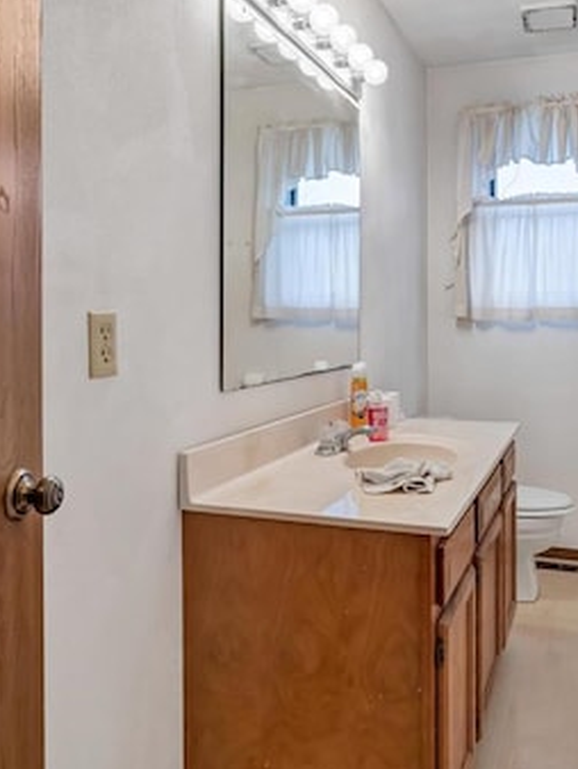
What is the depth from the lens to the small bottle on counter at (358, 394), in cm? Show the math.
Edge pixels: (359, 361), (357, 428)
Actual size parallel to the image plane ~ 22.1 cm
Size in pixels = sqrt((359 - 357)**2 + (428 - 361)**2) = 67 px
Focal length ~ 650 px
Distance = focal length * actual size / size in pixels = 650 * 22.1 / 67 = 214.4 cm
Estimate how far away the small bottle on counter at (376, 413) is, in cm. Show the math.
Edge pixels: (377, 390), (378, 441)
Actual size parallel to the image plane ~ 16.5 cm
Size in pixels = sqrt((378 - 377)**2 + (441 - 390)**2) = 51 px
Distance = focal length * actual size / size in pixels = 650 * 16.5 / 51 = 210.3 cm
